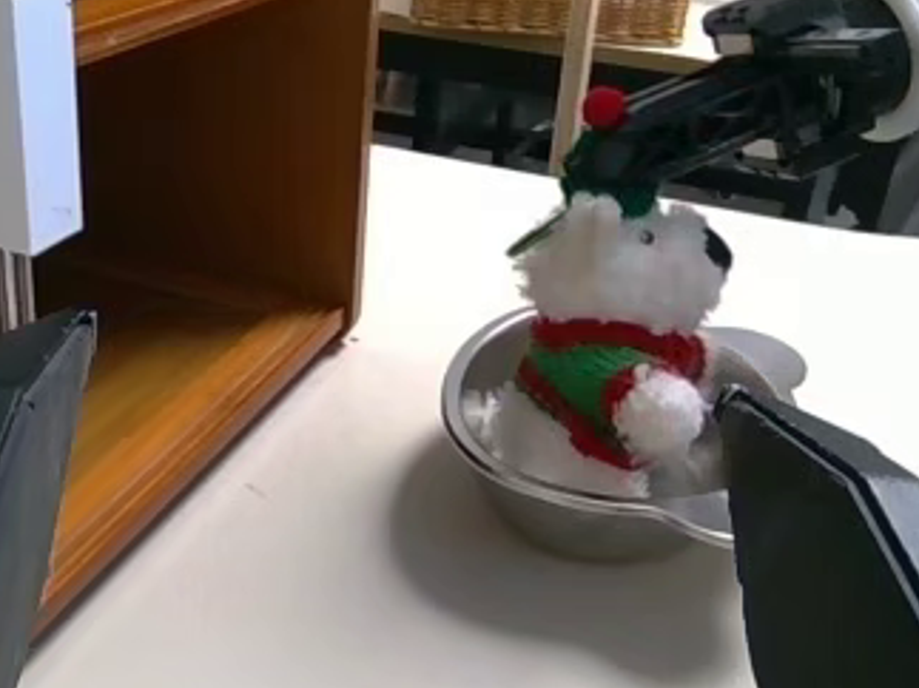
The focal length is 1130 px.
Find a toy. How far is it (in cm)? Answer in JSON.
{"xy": [624, 274], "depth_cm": 35.1}
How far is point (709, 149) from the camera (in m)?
0.35
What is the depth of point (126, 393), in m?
0.42
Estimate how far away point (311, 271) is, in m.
0.49
